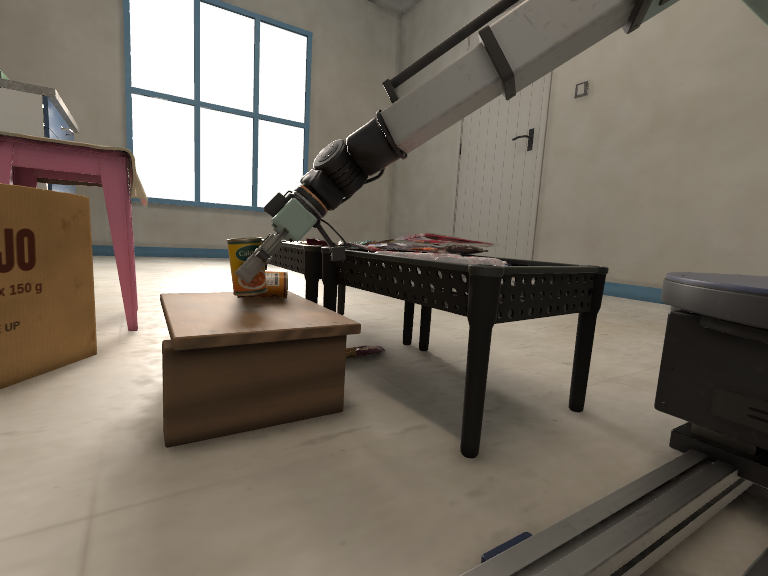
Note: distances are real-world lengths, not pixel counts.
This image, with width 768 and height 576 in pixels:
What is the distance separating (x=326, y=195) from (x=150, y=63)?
3310mm

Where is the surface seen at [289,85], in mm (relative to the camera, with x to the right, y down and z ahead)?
(-857, -1837, 3561)

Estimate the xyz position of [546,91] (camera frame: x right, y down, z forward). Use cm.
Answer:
(109.2, -132.0, 263.8)

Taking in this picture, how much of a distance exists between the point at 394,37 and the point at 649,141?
294.4cm

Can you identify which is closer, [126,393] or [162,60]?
[126,393]

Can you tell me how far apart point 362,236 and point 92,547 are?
3.928m

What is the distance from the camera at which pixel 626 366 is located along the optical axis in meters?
0.917

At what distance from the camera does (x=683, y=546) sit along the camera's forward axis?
14.26 inches

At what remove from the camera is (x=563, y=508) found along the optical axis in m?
0.405

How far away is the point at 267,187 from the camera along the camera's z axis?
358.4cm

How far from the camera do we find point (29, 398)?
58.1 centimetres

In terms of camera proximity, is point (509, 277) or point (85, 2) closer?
point (509, 277)

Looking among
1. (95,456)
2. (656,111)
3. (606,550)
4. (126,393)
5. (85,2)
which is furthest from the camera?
(85,2)

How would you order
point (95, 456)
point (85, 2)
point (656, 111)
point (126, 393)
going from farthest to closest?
point (85, 2)
point (656, 111)
point (126, 393)
point (95, 456)

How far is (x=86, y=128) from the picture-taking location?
2859 millimetres

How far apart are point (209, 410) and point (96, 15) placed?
361.9 centimetres

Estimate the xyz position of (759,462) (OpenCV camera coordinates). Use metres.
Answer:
(0.396, 0.184, 0.414)

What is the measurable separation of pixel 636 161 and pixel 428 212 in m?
1.851

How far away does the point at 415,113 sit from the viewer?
575 mm

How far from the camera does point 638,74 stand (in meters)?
2.167

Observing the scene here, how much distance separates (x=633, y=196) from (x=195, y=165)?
3.159m

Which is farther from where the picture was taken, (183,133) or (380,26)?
(380,26)

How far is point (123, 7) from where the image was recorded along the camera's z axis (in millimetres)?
2843
